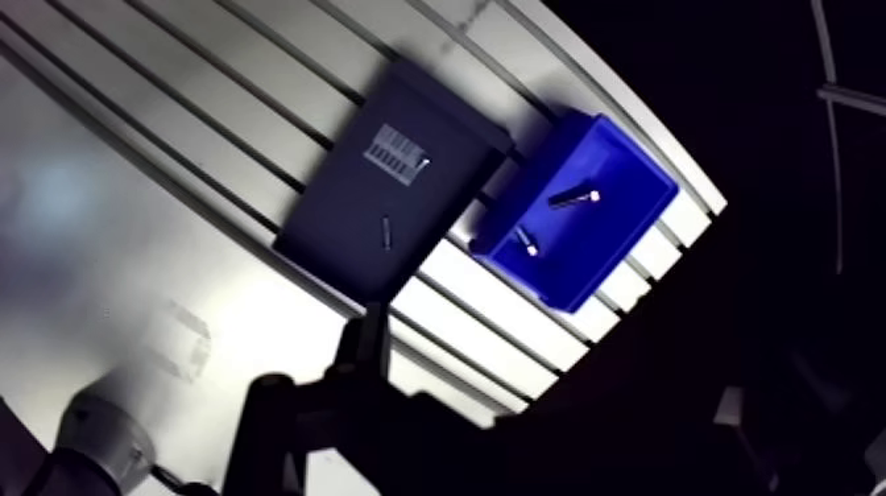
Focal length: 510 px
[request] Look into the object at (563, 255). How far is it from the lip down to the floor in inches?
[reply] 2.9 in.
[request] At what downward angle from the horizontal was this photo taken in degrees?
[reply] 68 deg.
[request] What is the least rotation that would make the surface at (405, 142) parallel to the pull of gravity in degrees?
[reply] 88 deg.
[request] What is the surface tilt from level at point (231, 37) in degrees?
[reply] 0 deg.
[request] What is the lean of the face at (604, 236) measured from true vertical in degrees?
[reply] 5 deg.
